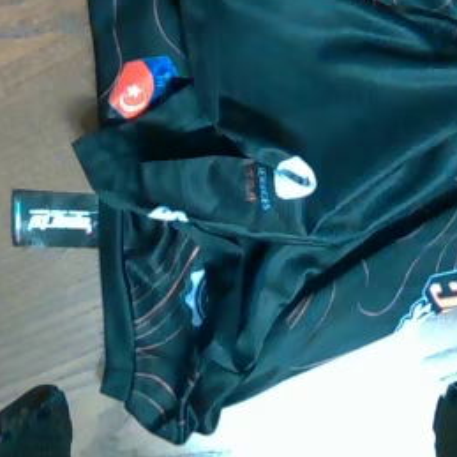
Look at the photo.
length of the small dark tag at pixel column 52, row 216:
4.5 centimetres
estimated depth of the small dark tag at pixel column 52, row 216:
31.3 centimetres
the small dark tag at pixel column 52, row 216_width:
2.9 centimetres
